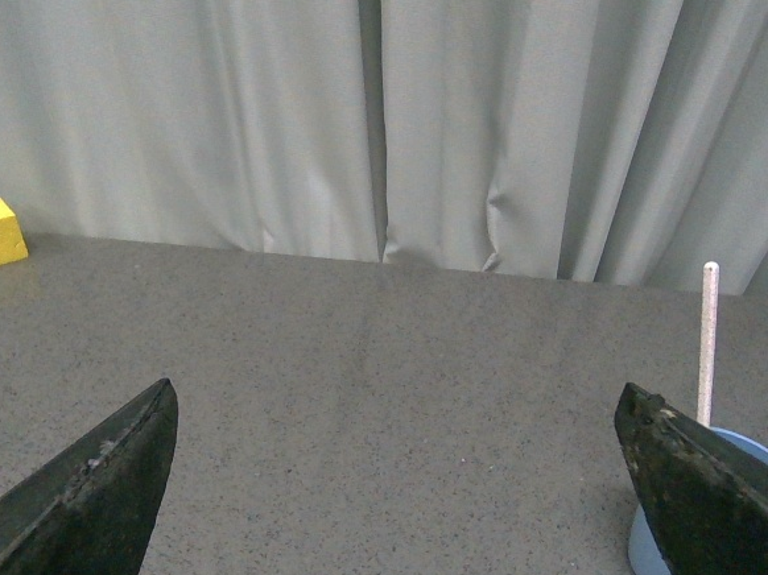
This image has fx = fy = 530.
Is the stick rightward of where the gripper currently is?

yes

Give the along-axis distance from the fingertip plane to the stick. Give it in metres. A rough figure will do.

about 0.18m

